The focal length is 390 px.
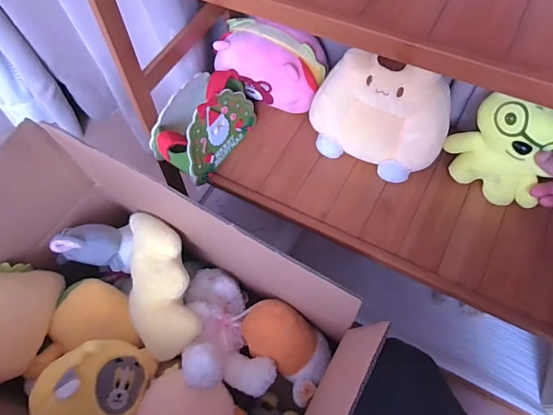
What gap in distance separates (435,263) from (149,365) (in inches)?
21.25

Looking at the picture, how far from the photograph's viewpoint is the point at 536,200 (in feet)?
1.77

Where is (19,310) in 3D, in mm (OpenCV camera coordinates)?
(-446, 179, 681)

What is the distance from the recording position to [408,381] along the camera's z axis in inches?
21.83

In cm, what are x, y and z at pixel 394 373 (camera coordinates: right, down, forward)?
(17.3, 24.3, 56.5)

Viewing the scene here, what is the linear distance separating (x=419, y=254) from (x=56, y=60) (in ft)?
3.39

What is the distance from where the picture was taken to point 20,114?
3.878 ft

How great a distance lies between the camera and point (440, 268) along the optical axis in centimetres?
54.9

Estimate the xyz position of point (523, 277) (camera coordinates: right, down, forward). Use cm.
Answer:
(35.2, 9.9, 54.5)

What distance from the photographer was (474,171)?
1.916 ft

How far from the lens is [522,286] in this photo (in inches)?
21.20

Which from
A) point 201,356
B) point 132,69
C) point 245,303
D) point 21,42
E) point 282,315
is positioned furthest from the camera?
point 21,42

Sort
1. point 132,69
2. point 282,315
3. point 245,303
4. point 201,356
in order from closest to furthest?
point 132,69, point 201,356, point 282,315, point 245,303

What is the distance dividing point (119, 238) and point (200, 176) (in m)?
0.30

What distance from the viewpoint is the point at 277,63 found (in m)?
0.60

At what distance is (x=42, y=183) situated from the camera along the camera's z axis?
2.345 feet

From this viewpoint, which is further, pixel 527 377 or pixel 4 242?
pixel 527 377

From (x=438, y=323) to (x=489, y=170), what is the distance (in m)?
0.42

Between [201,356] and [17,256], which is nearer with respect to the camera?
[201,356]

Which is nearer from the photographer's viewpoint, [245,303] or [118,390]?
[118,390]

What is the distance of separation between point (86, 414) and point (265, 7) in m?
0.64

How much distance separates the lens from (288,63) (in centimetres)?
59.9

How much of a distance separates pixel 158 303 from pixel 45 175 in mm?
312
